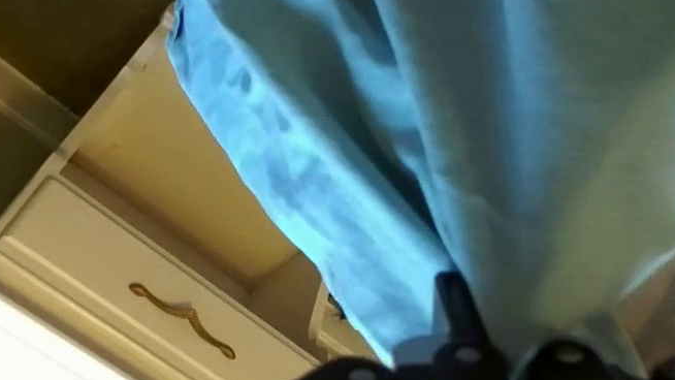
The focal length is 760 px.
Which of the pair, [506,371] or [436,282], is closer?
[506,371]

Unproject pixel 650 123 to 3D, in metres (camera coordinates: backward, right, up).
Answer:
(-0.133, 0.055, 0.012)

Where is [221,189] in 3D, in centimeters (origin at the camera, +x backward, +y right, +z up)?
(-122.4, -18.7, 0.0)

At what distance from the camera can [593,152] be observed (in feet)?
0.435

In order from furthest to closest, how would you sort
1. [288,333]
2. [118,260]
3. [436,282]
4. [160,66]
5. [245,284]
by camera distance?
[245,284] > [160,66] > [288,333] > [118,260] > [436,282]

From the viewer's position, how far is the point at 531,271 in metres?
0.130

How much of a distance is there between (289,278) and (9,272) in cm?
50.2

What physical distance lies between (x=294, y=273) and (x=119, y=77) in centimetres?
38.9

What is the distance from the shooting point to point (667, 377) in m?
0.118

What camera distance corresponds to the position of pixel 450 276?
0.150m

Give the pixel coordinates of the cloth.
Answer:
(502,76)

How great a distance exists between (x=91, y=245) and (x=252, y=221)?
47.3 centimetres

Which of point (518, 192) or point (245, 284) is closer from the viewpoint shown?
point (518, 192)

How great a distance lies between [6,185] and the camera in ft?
3.998

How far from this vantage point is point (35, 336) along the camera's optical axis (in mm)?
692

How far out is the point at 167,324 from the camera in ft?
2.635

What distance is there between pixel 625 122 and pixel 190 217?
116.3 cm

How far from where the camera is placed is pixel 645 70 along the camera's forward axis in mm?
134
